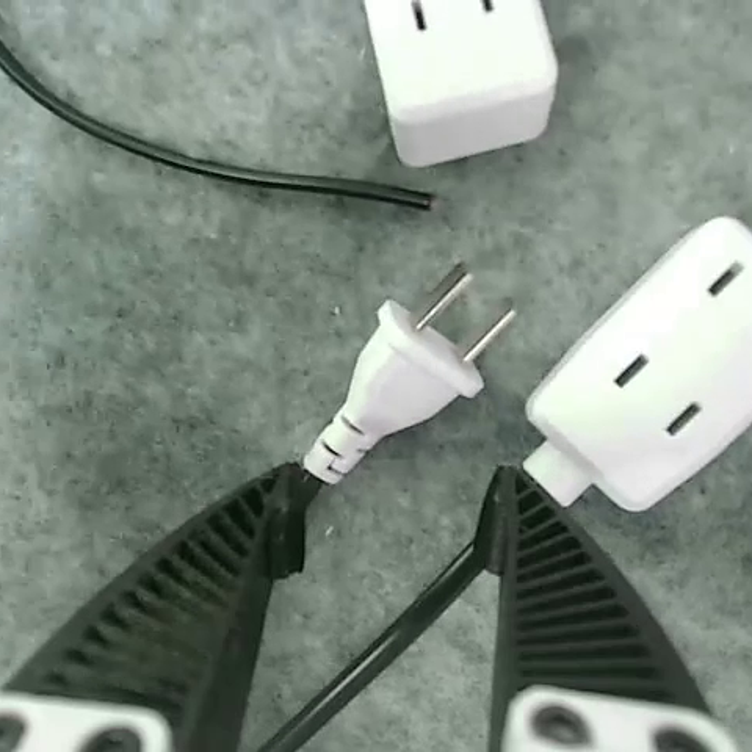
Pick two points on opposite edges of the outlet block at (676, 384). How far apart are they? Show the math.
Actual size ≈ 3.3 cm
Edge pixels: (606, 311), (731, 442)
Size in the image = sqrt((731 - 606)^2 + (442 - 311)^2) = 181 px
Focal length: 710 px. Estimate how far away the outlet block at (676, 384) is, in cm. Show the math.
Depth = focal length * actual size / size in the image = 710 * 3.3 / 181 = 12.9 cm
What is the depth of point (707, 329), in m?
0.133
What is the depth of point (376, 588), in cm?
16.7
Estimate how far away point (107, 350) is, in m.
0.185
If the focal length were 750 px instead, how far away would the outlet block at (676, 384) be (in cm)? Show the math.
Depth = focal length * actual size / size in the image = 750 * 3.3 / 181 = 13.7 cm
